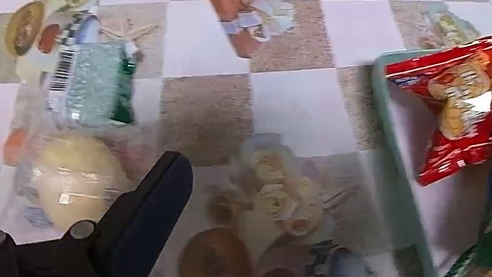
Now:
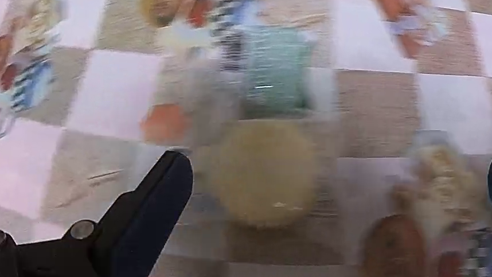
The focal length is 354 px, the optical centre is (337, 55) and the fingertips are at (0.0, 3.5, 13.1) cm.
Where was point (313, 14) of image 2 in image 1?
[148, 24]
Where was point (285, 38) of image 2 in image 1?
[110, 52]
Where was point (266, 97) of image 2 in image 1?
[80, 113]
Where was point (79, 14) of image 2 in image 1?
out of view
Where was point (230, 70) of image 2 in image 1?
[56, 90]
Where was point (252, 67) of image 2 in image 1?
[72, 85]
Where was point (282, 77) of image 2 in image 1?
[97, 91]
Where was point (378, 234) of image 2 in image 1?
[194, 250]
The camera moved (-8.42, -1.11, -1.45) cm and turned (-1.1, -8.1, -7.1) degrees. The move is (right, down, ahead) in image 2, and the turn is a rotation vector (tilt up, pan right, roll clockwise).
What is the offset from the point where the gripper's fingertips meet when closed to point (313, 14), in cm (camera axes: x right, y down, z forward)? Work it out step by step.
In image 1: (148, 24)
Lens distortion: too large to triangulate
Estimated depth ~ 26.5 cm
Right of the camera = (x - centre x) * depth / focal length = (313 - 337) * 26.5 / 354 = -1.8 cm
Down from the camera = (y - centre y) * depth / focal length = (14 - 55) * 26.5 / 354 = -3.1 cm
Offset = (right, down, depth) - fingertips = (-1.8, -3.1, 26.5) - (0.0, 3.5, 13.1) = (-1.8, -6.6, 13.4) cm
Between the fingers? no
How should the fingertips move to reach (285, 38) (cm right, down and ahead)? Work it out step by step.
In image 1: (110, 52)
Lens distortion: too large to triangulate
Estimated depth ~ 22.1 cm
Right of the camera = (x - centre x) * depth / focal length = (285 - 337) * 22.1 / 354 = -3.2 cm
Down from the camera = (y - centre y) * depth / focal length = (38 - 55) * 22.1 / 354 = -1.1 cm
Offset = (right, down, depth) - fingertips = (-3.2, -1.1, 22.1) - (0.0, 3.5, 13.1) = (-3.2, -4.6, 9.0) cm
Between the fingers? no
